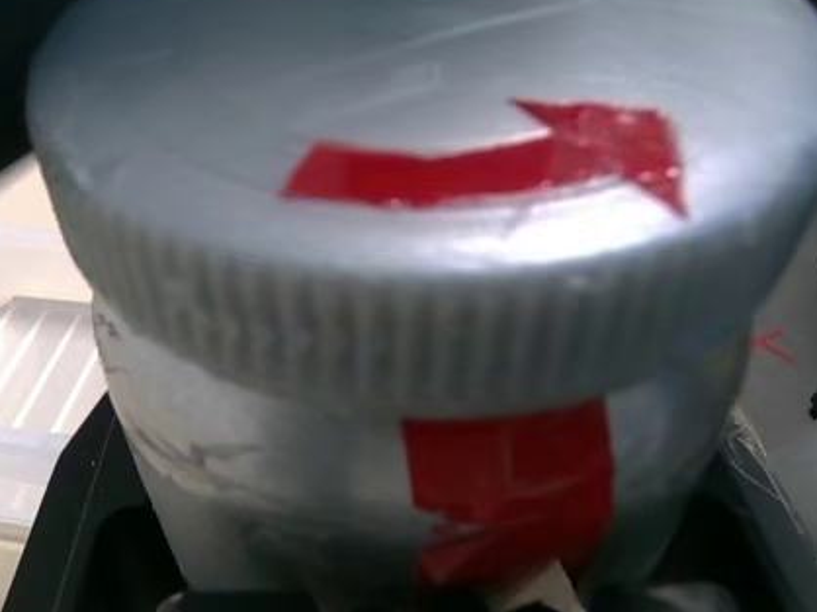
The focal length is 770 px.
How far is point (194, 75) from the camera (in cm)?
6.0
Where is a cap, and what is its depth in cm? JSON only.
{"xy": [417, 155], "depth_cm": 5.3}
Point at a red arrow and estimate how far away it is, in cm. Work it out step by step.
Pixel: (595, 141)
Edge pixels: (310, 150), (682, 160)
Apparent size = √((682 − 310)² + (160 − 150)²) = 372 px
Actual size ≈ 2.5 cm
Depth = focal length × actual size ÷ apparent size = 770 × 2.5 ÷ 372 = 5.2 cm
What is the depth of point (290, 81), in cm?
5.9
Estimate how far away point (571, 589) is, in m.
0.065
